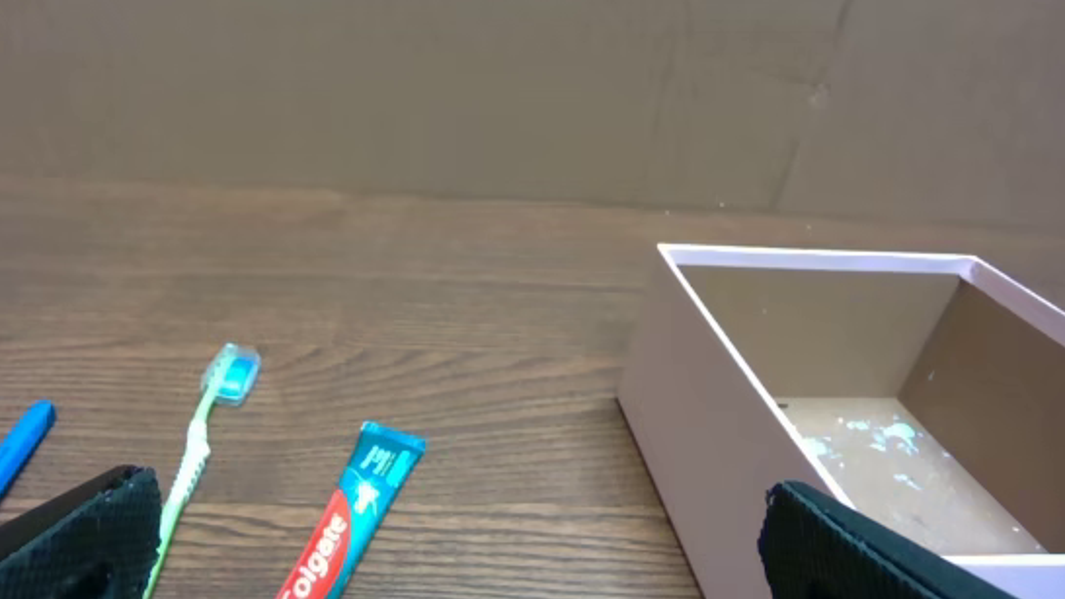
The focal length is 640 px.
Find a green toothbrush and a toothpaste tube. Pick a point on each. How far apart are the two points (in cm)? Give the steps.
Green toothbrush: at (233, 369), depth ≈ 35.8 cm
Toothpaste tube: at (389, 451), depth ≈ 31.5 cm
Gap across the image ≈ 9.9 cm
Depth gap = 35.8 - 31.5 = 4.3 cm
Distance = √(gap across the image² + depth gap²) = √(9.9² + 4.3²) = 10.8 cm
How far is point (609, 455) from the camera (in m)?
0.34
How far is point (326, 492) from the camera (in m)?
0.30
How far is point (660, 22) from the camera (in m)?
0.54
